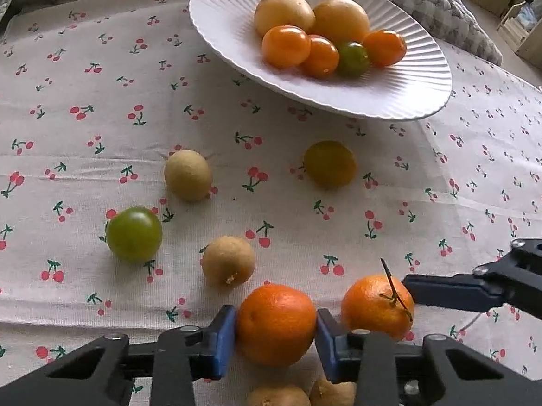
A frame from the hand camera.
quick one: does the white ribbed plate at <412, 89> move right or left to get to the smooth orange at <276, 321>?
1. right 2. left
2
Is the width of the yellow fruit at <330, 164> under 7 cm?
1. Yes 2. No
1
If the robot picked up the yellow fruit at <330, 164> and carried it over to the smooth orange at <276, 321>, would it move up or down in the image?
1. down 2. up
1
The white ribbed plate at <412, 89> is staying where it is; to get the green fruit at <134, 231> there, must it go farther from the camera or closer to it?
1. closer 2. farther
2
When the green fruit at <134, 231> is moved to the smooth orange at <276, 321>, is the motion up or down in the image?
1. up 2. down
2
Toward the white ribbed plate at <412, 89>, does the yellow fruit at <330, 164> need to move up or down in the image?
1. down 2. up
2
